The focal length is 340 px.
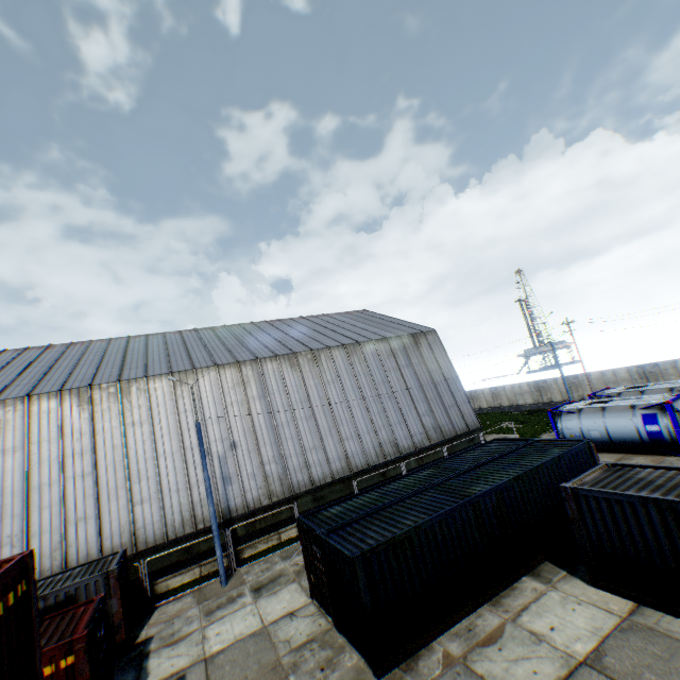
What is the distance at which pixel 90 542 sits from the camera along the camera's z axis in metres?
17.2

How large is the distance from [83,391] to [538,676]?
23757 mm

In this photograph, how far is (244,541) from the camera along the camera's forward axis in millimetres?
19750

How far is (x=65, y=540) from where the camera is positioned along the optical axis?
1684 centimetres

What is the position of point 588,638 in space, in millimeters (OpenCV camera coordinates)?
(6316, 7588, 8656)

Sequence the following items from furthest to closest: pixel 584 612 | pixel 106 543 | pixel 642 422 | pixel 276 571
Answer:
pixel 642 422
pixel 106 543
pixel 276 571
pixel 584 612

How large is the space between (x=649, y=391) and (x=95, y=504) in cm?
3523

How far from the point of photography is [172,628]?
44.6 ft

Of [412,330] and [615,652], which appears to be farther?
[412,330]

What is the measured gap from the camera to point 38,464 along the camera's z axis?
704 inches

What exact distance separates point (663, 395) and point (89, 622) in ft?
93.6

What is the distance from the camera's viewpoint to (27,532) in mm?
16484

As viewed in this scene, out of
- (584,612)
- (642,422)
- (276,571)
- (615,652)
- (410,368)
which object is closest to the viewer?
(615,652)

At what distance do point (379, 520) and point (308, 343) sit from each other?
1827cm

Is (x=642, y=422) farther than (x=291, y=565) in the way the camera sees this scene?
Yes

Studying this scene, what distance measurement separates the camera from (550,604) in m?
10.1

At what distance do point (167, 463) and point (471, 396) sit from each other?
44.2 m

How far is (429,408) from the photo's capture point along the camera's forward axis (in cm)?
2845

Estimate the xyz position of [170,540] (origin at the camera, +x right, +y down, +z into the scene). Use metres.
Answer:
(-9.10, 10.75, 18.25)

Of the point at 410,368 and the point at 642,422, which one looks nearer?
the point at 642,422

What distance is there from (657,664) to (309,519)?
10333 millimetres

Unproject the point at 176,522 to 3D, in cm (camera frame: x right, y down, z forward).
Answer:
(-905, 1011, 1886)

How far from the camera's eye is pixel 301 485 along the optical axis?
22062mm
